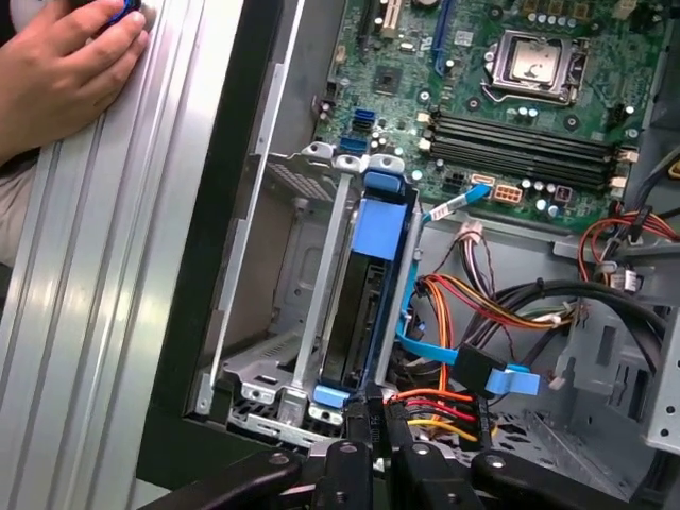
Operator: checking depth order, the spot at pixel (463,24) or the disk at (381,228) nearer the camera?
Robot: disk at (381,228)
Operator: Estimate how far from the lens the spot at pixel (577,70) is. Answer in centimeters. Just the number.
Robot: 32.3
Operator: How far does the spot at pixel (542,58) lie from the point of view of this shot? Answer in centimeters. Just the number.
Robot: 32.4
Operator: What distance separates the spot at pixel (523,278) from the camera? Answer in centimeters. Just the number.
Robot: 33.7
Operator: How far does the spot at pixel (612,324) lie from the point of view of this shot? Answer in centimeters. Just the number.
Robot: 27.6
